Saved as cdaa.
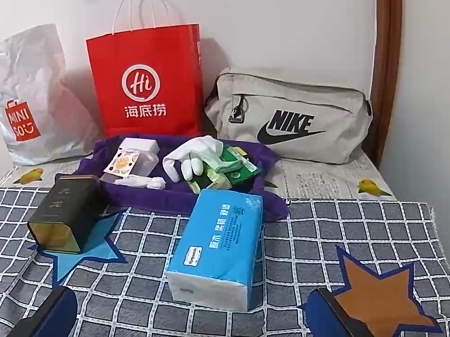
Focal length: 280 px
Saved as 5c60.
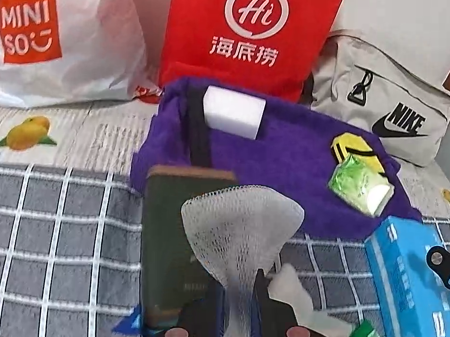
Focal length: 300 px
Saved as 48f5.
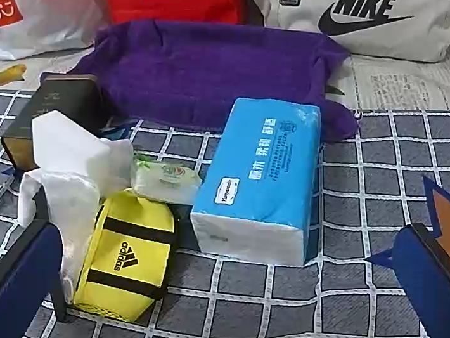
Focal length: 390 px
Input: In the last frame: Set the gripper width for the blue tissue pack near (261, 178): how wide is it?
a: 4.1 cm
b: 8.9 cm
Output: b
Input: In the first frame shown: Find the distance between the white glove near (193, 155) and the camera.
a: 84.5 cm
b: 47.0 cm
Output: b
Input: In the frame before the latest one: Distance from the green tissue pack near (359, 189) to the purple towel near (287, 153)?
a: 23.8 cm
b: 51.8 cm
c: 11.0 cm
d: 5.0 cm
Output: c
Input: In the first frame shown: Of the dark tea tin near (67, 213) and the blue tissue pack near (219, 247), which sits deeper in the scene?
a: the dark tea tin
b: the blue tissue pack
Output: a
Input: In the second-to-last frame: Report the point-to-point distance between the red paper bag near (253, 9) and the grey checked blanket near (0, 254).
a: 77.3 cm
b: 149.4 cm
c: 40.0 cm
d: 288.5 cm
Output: c
